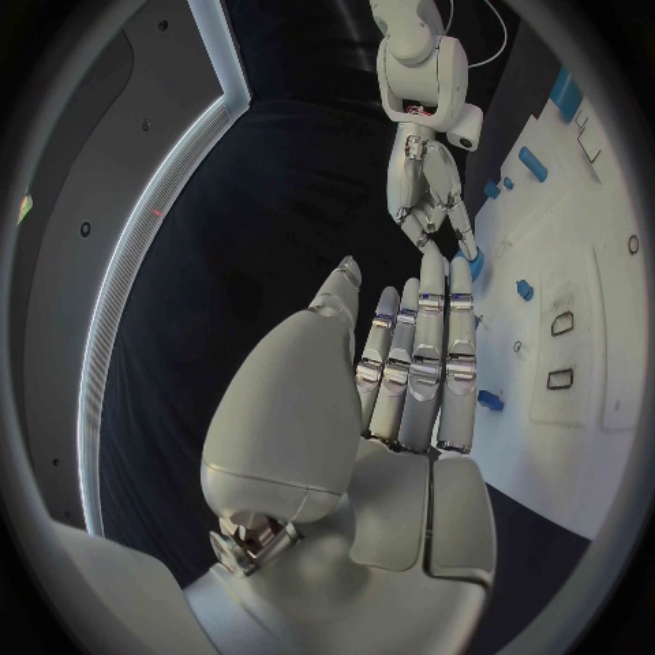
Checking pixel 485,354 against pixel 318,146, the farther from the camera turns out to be pixel 318,146.
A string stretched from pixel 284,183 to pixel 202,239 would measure 44 centimeters.
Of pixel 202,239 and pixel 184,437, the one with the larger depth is pixel 202,239.
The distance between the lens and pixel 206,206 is 75 centimeters.
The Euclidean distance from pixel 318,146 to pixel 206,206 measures 62 centimeters.
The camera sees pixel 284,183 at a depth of 73 centimeters.
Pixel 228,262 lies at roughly 68 centimeters from the camera.
